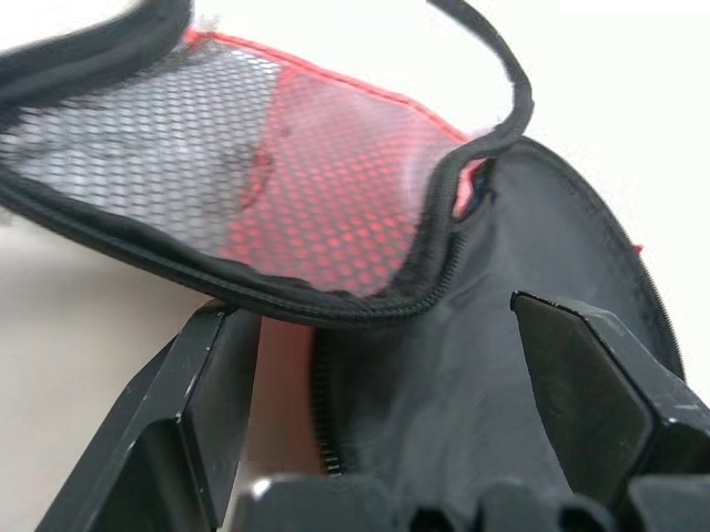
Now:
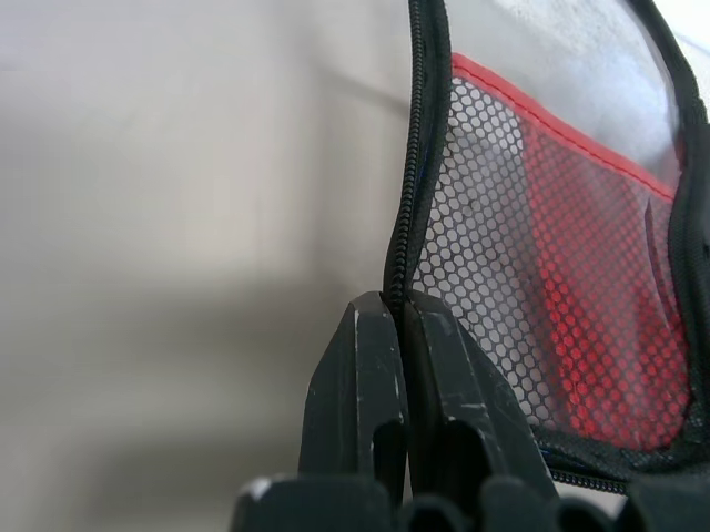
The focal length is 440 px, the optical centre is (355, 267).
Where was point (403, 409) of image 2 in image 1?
on the gripper
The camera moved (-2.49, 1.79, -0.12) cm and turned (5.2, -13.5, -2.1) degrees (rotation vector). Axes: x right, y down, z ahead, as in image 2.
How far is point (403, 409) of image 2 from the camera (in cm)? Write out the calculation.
In image 1: it moves with the camera, so can't triangulate
Depth ≈ 6.3 cm
